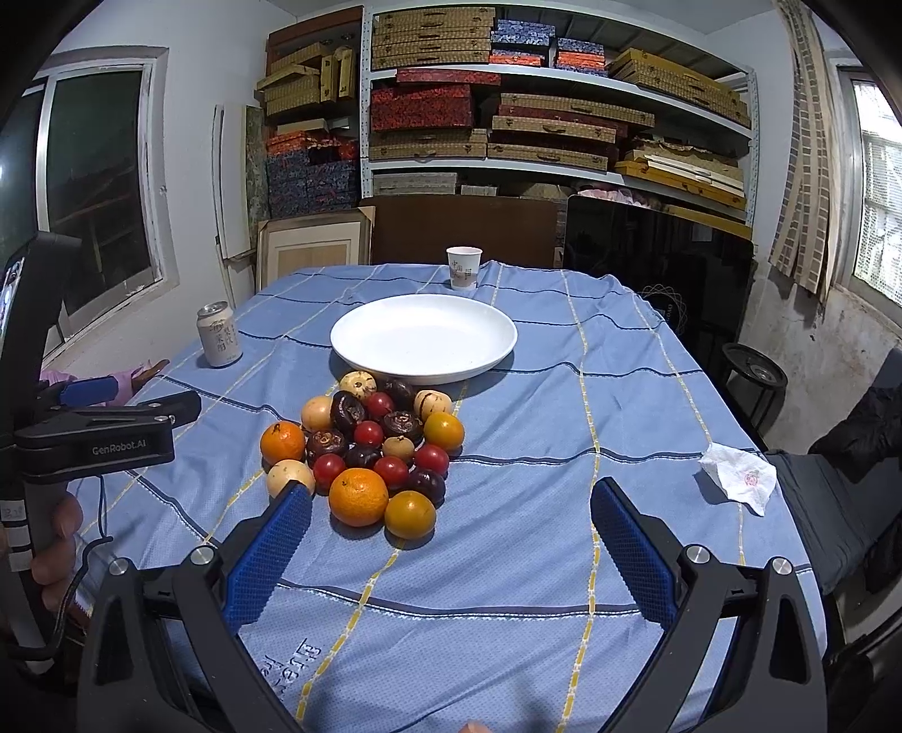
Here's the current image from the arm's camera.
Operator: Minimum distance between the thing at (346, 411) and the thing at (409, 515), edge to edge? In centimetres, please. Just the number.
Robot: 10.3
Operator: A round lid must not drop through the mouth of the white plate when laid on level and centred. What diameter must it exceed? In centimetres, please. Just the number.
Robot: 24.4
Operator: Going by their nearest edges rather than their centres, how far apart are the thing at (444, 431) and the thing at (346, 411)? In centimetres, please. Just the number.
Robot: 6.8
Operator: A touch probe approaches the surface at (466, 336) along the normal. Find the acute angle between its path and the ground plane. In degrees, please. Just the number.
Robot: 86
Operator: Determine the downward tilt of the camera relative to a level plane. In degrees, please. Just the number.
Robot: 31
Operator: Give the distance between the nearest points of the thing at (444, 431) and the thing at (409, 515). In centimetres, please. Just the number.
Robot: 6.8
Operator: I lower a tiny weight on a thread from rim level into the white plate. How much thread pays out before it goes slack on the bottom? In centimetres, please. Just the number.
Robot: 2.9
